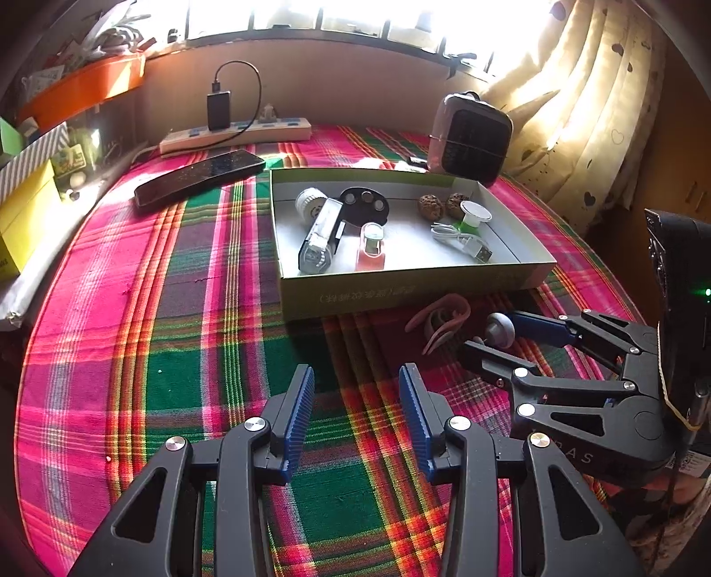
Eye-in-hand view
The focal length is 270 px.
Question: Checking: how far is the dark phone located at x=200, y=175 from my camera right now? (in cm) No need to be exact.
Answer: 25 cm

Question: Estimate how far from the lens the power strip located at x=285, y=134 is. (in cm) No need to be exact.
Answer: 37 cm

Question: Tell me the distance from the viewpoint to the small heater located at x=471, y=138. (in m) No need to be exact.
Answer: 0.30 m

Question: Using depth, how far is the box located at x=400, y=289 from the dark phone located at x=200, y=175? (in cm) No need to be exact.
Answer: 26 cm

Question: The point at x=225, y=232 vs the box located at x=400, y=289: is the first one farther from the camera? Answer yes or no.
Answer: yes

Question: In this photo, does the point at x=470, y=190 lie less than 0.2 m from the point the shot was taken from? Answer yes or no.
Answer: no

